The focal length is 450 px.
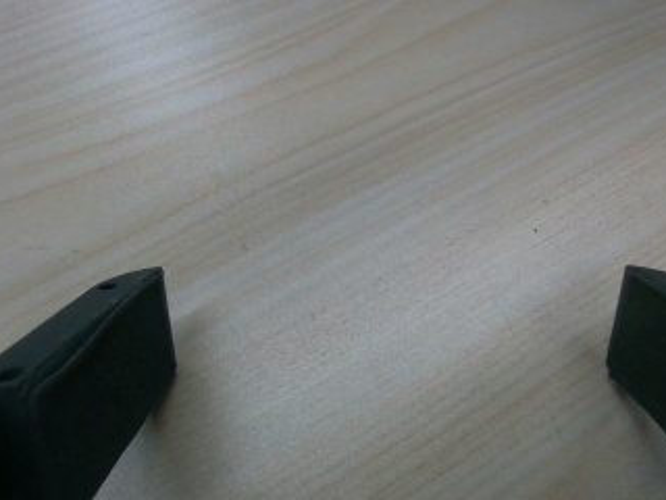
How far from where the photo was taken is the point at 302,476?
103mm

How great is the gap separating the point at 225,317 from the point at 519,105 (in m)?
0.119

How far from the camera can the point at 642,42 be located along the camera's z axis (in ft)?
0.547

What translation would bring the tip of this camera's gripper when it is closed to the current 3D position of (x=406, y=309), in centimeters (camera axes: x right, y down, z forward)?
(0.5, 0.8, 0.7)

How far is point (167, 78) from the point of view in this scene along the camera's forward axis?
6.34 inches

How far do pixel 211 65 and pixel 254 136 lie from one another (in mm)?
37

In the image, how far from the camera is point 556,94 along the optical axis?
155 mm

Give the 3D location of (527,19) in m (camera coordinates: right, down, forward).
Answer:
(0.077, -0.091, 0.174)

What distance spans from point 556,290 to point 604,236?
0.025m

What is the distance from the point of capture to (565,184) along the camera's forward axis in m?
0.137

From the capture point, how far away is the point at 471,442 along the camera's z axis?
10.4cm

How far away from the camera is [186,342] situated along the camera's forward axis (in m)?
0.119

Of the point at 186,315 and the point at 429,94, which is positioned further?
the point at 429,94

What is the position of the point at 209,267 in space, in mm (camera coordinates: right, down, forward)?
(-34, 5, 128)

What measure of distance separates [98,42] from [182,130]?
0.183 feet

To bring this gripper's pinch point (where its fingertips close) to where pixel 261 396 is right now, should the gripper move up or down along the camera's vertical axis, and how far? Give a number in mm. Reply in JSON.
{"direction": "down", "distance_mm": 28}

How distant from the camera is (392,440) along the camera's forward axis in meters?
0.105

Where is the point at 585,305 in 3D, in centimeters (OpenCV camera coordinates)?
(6.9, 1.5, 11.9)

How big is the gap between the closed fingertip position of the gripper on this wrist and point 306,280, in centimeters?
2.5

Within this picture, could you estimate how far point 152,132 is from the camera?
15.0 cm

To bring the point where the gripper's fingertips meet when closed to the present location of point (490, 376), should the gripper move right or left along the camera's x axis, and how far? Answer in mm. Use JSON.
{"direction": "right", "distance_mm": 24}

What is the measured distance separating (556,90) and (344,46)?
0.257 ft

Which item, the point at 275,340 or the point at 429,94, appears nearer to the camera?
the point at 275,340

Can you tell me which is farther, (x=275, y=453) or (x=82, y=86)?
(x=82, y=86)

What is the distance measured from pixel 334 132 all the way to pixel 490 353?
0.084 metres
